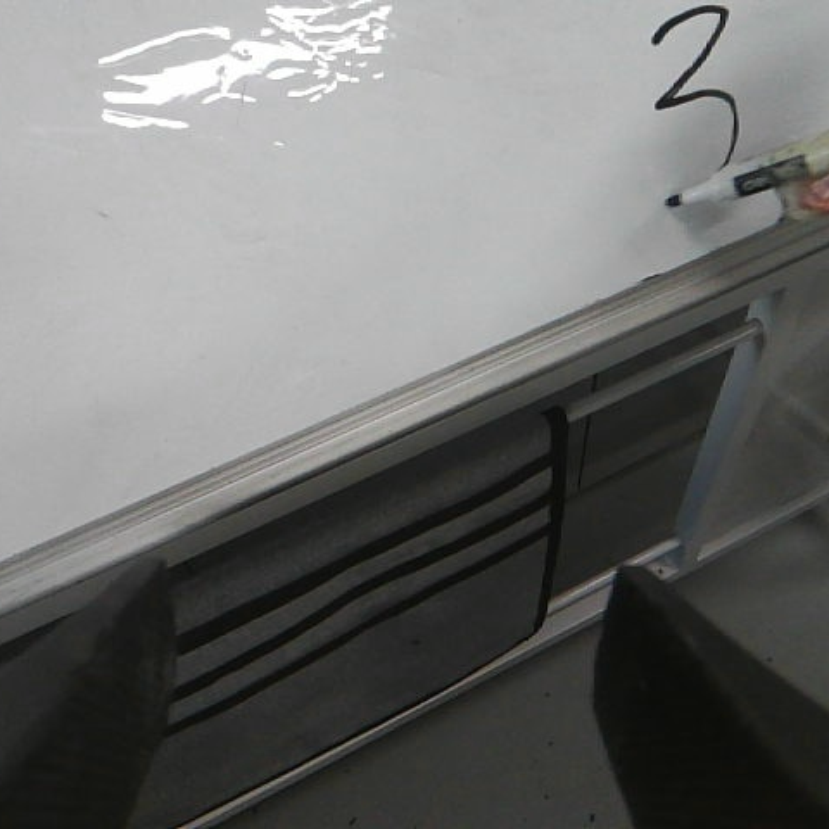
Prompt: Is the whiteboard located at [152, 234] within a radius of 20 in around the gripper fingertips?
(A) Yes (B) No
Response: (A) Yes

